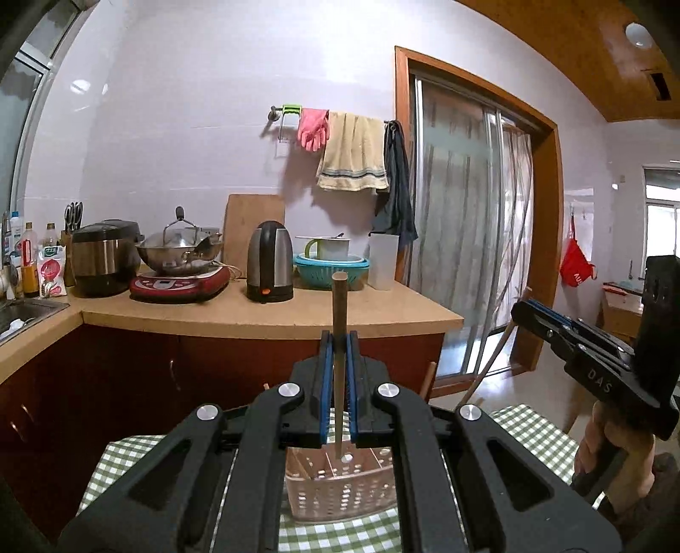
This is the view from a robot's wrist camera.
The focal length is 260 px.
From the look of it, the spot at (508, 131) is 154.8 centimetres from the camera.
The depth at the spot at (211, 208) is 102.3 centimetres.
Comparing the spot at (357, 70) with the spot at (222, 296), the nearer to the camera is the spot at (222, 296).
